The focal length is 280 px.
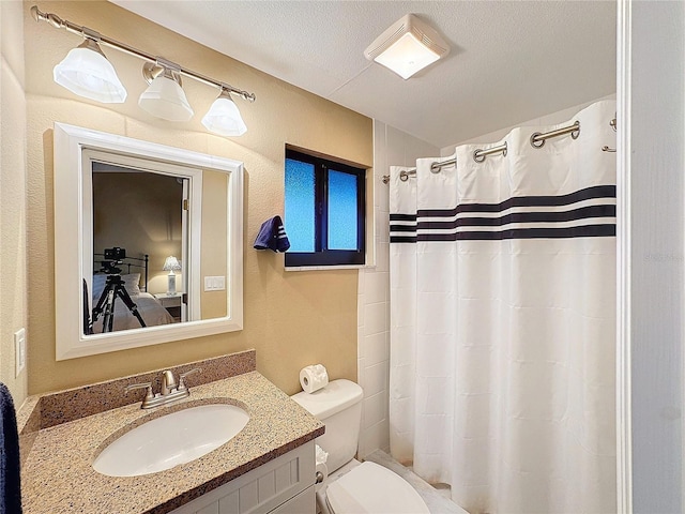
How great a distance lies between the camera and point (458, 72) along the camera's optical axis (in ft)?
4.34

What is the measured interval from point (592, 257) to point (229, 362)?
155cm

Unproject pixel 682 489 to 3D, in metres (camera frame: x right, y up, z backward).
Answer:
(0.34, -0.24, -0.29)

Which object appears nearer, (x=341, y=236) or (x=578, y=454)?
(x=578, y=454)

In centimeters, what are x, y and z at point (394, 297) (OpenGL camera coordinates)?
(33, -26, -179)

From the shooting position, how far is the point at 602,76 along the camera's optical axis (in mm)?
1312

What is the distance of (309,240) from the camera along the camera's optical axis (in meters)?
1.64

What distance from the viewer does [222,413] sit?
1064 mm

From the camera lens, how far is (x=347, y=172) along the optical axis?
5.95 feet

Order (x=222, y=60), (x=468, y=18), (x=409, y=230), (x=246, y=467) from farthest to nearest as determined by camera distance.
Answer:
(x=409, y=230), (x=222, y=60), (x=468, y=18), (x=246, y=467)

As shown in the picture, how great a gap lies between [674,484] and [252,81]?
5.44 feet

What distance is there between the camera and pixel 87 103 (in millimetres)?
948

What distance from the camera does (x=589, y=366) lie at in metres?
1.11

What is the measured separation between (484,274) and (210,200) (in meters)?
1.37

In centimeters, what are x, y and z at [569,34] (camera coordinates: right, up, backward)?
(88, 86, -109)

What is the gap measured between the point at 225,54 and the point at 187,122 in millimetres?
371

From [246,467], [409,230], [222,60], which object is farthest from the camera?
[409,230]

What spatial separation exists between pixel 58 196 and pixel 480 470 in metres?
2.18

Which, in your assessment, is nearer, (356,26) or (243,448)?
(243,448)

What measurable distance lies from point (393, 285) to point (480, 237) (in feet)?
1.92

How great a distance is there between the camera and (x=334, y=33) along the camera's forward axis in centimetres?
111

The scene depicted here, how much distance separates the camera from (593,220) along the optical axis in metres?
1.10

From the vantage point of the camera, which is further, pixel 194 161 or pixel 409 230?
pixel 409 230
